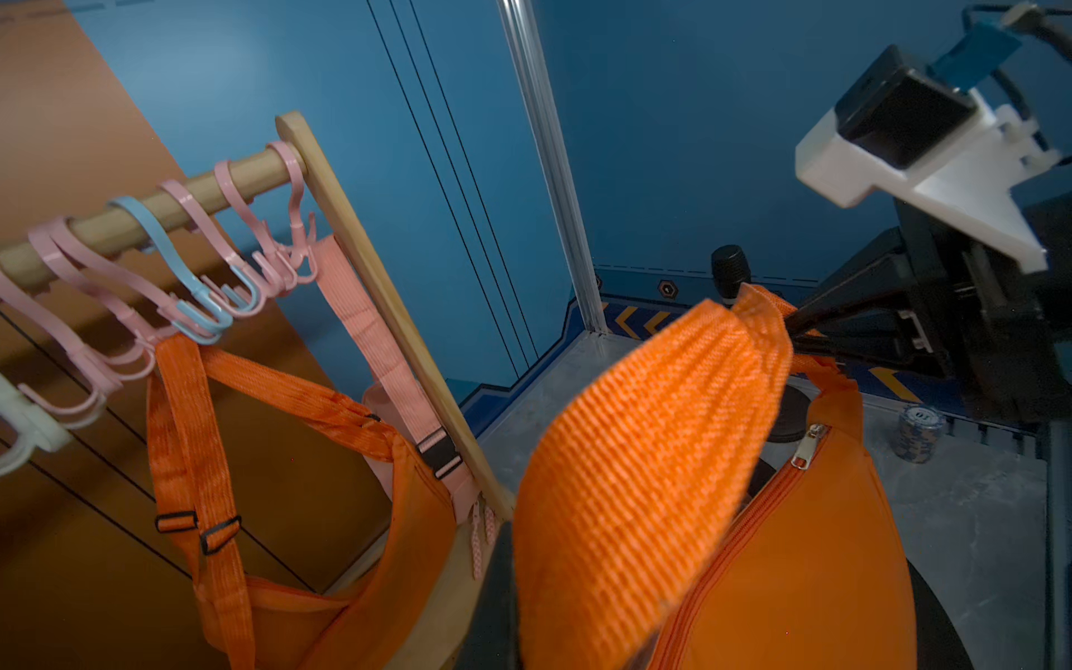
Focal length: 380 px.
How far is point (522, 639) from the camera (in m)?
0.062
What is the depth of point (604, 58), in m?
0.646
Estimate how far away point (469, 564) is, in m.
0.575
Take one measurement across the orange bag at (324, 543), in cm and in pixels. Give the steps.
Real span ≈ 35.7 cm
Edge pixels: (153, 483), (435, 583)
Apparent span = √((435 - 153)² + (583 - 483)²) = 299 px
